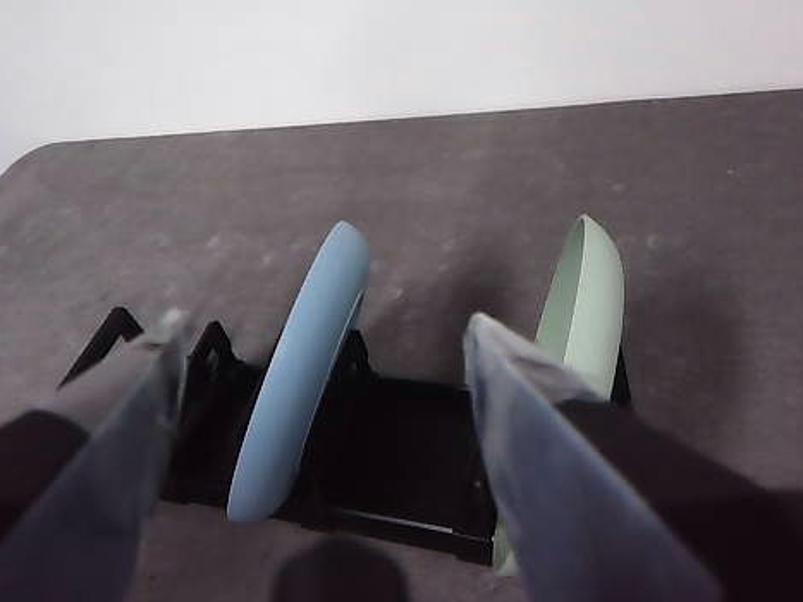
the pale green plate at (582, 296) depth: 35.7 centimetres
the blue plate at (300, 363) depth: 40.9 centimetres
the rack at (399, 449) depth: 54.0 centimetres
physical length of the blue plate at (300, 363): 17.9 centimetres
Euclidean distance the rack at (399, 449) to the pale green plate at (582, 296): 23.5 centimetres
